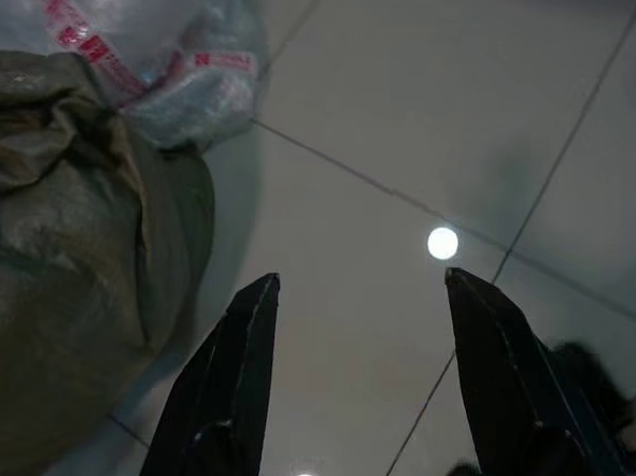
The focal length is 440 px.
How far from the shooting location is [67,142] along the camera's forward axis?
44.6 centimetres

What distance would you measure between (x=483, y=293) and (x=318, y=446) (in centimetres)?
64.0

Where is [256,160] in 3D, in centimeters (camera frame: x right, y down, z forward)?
(-11.1, -14.0, 81.1)

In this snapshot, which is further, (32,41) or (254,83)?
(254,83)

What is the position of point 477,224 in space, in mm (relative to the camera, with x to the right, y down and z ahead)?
(257, -22, 711)

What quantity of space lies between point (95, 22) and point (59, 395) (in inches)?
20.05

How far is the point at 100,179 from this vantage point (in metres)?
0.486

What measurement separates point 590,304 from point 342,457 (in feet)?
1.413

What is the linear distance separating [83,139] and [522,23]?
2.641 ft

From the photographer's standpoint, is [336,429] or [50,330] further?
[336,429]

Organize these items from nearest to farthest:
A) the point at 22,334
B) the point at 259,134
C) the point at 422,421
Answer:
the point at 22,334, the point at 422,421, the point at 259,134

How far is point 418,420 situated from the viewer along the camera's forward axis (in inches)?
25.55

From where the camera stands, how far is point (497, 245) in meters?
0.694

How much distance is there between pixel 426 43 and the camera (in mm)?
847

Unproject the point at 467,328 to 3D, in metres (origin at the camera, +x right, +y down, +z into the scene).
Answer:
(0.033, 0.020, 0.099)

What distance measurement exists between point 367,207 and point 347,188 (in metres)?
0.051

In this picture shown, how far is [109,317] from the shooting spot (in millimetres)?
498

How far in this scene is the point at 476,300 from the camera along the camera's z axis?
0.314 feet

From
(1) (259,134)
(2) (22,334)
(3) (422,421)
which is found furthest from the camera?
(1) (259,134)

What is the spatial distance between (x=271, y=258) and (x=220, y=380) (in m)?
0.689

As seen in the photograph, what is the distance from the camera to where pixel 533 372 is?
74mm

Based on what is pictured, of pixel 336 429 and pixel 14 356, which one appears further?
pixel 336 429

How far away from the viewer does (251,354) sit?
0.084m
